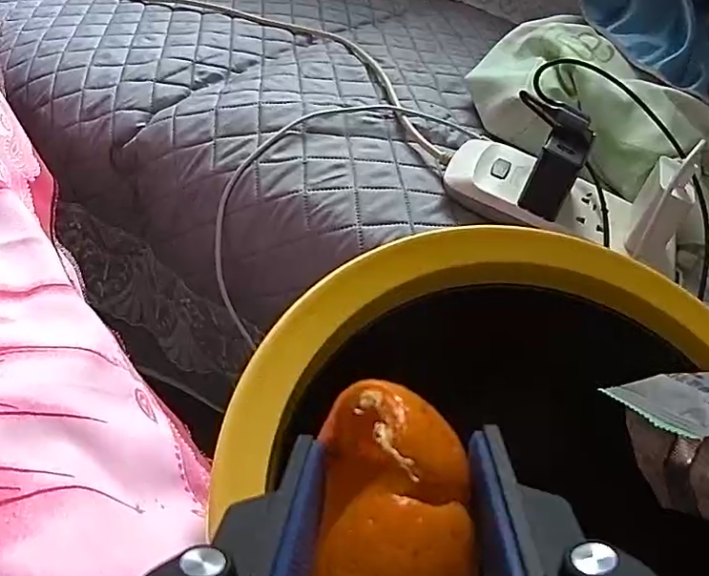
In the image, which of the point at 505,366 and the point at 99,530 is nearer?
the point at 99,530

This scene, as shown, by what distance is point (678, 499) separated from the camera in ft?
0.50

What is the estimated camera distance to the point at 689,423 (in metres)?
0.15

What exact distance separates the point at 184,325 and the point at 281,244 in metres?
0.15

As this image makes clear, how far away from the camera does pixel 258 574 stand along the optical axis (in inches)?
3.09

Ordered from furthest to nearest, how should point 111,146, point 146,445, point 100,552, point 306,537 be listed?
1. point 111,146
2. point 146,445
3. point 100,552
4. point 306,537

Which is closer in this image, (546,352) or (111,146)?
(546,352)

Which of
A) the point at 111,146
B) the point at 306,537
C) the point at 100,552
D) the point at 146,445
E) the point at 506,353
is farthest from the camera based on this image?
the point at 111,146

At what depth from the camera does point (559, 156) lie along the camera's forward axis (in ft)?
1.21

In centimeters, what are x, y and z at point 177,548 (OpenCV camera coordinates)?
(-6.1, 8.7, 17.8)

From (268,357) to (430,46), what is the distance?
56.2 centimetres

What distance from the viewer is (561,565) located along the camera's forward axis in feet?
0.25

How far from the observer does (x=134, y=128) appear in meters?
0.47

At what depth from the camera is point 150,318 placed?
53.3 cm

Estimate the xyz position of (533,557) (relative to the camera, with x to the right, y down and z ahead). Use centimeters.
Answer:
(2.6, 4.0, 7.9)

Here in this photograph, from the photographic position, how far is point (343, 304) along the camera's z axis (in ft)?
0.74

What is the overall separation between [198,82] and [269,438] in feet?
1.38

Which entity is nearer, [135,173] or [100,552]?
[100,552]

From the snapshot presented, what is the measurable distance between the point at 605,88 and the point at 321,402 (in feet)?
1.31

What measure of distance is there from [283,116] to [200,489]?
33.3cm

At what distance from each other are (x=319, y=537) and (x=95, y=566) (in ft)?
0.27

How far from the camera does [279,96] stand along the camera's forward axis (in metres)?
0.50

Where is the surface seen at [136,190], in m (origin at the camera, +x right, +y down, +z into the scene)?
(-0.189, -0.085, 0.480)
